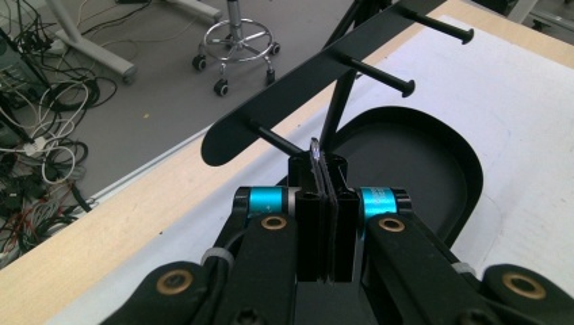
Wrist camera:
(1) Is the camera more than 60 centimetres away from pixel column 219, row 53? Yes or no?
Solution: yes
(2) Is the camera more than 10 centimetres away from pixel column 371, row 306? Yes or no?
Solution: no
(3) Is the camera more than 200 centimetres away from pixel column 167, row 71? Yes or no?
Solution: no
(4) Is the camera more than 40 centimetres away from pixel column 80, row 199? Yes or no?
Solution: yes
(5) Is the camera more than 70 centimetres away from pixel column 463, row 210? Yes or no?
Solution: no
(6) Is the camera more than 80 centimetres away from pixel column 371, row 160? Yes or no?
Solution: no
